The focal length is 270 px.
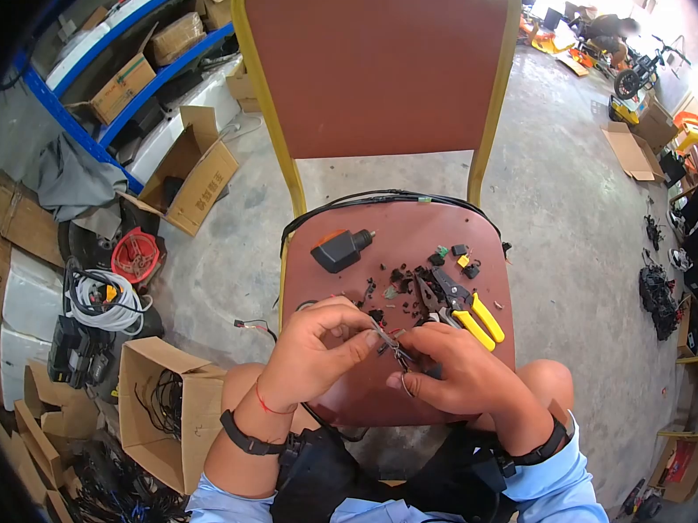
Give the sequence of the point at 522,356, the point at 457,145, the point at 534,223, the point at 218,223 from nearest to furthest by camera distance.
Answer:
the point at 457,145 → the point at 522,356 → the point at 534,223 → the point at 218,223

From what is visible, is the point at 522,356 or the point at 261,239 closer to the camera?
the point at 522,356

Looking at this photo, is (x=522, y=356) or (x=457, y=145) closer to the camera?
(x=457, y=145)

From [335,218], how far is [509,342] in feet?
1.204

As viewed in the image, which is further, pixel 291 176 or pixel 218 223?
pixel 218 223

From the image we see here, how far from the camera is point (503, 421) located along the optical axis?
0.210 meters

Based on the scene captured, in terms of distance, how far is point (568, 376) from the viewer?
0.922ft

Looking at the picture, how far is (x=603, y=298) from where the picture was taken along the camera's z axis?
73.5cm

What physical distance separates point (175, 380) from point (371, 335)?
0.995 m

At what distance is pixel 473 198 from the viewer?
50.3 cm

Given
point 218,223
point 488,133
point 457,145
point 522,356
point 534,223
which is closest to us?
point 488,133

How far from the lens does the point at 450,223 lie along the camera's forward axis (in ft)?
1.479

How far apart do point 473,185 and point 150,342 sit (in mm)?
998

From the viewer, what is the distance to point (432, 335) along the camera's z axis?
246 millimetres

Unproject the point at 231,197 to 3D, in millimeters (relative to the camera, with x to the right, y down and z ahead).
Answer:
(-511, -274, 1071)

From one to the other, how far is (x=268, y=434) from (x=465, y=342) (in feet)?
0.754

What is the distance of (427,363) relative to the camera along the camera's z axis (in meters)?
0.281

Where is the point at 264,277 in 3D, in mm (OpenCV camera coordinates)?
(-305, 56, 946)

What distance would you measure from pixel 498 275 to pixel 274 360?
373 mm

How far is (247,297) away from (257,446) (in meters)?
0.739

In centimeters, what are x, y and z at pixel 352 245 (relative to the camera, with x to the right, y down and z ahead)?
(0.5, -2.3, 40.5)

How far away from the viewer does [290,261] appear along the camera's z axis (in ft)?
1.510

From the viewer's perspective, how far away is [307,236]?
46.6cm
